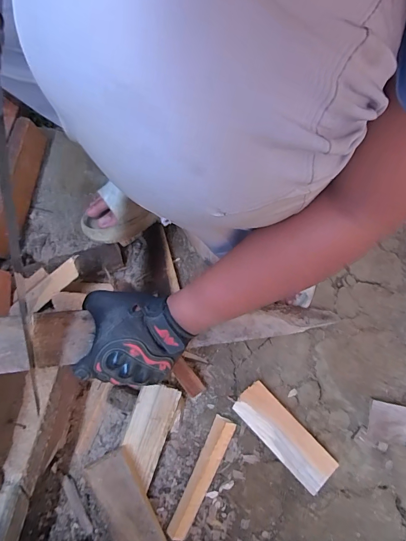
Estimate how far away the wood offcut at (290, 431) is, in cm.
53.7
